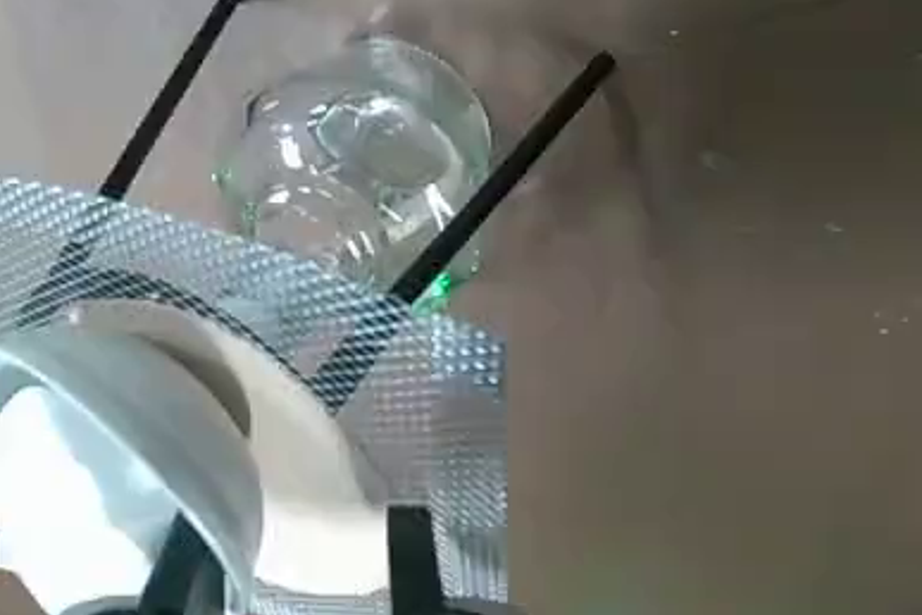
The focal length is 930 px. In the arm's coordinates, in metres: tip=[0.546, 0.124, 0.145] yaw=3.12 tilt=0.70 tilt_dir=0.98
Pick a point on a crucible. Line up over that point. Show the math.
Crucible: at (129, 437)
Going straight down, the gripper lands at: (341, 486)
Error right in the picture ≈ -0.026 m
Error up in the picture ≈ 0.025 m
Picture right, in the arm's axes = (cos(yaw), sin(yaw)) = (cos(3.12), sin(3.12)) = (-1.000, 0.022)
Picture up, in the arm's axes = (-sin(yaw), cos(yaw)) = (-0.022, -1.000)
Move = error right × picture right + error up × picture up = -0.026 × (-1.000, 0.022) + 0.025 × (-0.022, -1.000) = (0.025, -0.026) m
Target = tip + move = (0.546, 0.124) + (0.025, -0.026) = (0.571, 0.098) m
Distance to move = √(0.025² + (-0.026)²) = 0.036 m
Already lined up (within 0.02 m)? 0.036 ≥ 0.02, so no
